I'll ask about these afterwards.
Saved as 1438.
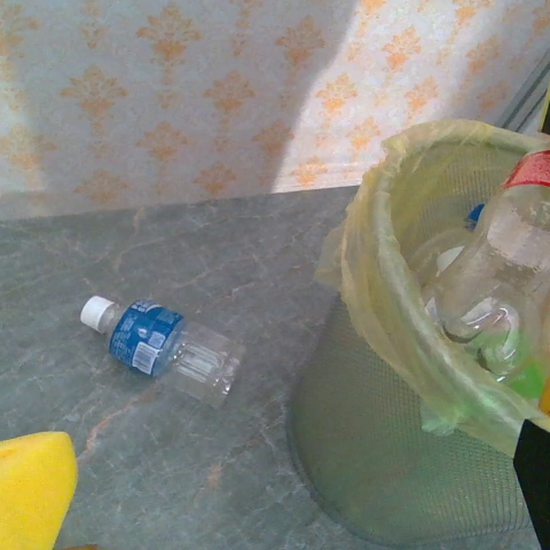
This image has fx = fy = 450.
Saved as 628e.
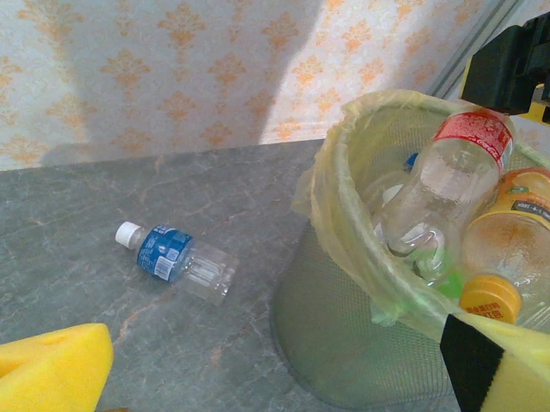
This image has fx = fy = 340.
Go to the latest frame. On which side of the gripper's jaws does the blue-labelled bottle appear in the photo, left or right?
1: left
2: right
1
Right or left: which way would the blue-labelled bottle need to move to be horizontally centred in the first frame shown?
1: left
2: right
2
